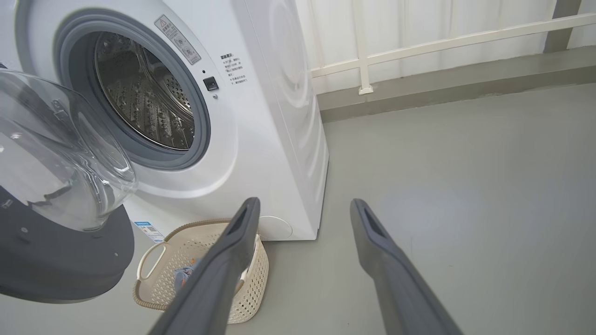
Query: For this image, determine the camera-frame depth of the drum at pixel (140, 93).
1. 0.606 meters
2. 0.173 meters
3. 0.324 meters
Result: 1
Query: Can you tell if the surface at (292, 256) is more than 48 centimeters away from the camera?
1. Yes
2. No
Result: 1
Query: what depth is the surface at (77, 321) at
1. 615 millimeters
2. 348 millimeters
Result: 1
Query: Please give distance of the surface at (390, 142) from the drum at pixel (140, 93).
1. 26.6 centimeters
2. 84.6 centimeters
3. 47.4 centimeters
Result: 2
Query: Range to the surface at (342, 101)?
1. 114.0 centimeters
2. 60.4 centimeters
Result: 1
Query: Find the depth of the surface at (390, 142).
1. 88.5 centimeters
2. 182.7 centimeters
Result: 1
